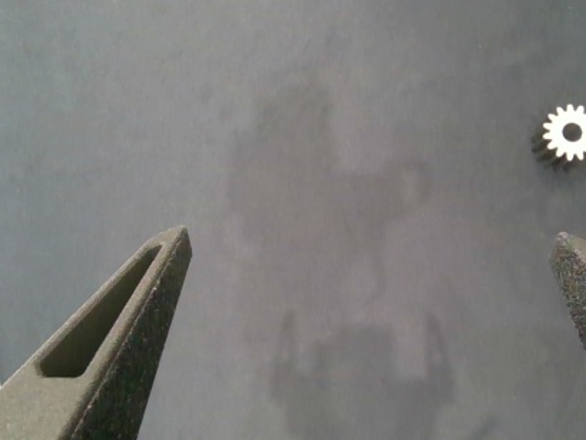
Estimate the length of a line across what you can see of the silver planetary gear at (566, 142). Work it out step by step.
True size ≈ 4.4 cm
Edge pixels: (553, 165), (585, 110)
Apparent size = sqrt((585 - 553)^2 + (165 - 110)^2) = 64 px
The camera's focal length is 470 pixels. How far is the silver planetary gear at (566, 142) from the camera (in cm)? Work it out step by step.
Depth = focal length * true size / apparent size = 470 * 4.4 / 64 = 32.3 cm
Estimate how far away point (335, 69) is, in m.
0.374
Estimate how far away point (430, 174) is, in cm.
36.2
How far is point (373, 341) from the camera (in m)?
0.352
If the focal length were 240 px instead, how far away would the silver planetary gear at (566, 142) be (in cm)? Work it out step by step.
Depth = focal length * true size / apparent size = 240 * 4.4 / 64 = 16.5 cm
